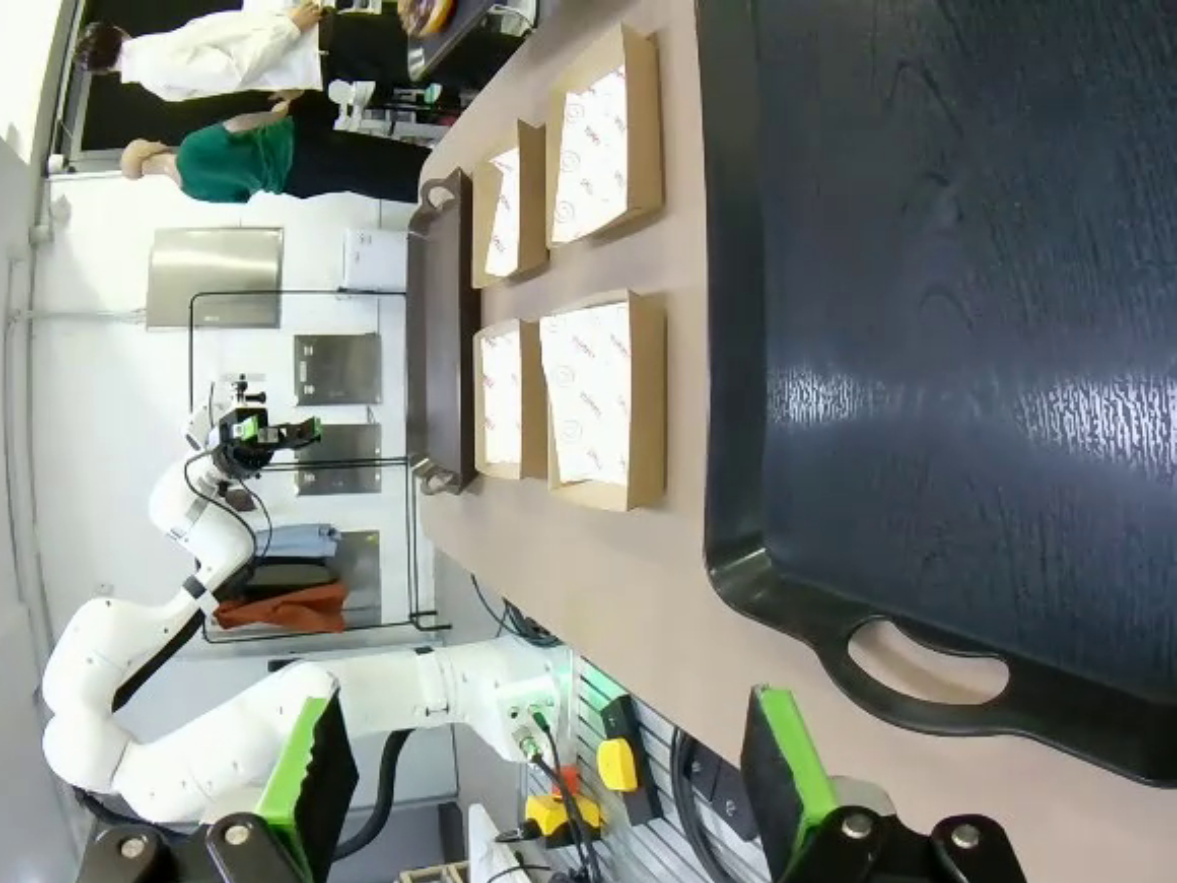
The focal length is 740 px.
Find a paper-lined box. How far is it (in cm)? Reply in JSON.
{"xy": [508, 350], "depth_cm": 66.4}
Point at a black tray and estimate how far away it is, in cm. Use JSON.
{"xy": [944, 421], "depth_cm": 26.3}
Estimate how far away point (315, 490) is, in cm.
403.8
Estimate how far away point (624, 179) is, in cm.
45.2
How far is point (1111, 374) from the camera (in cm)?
19.0
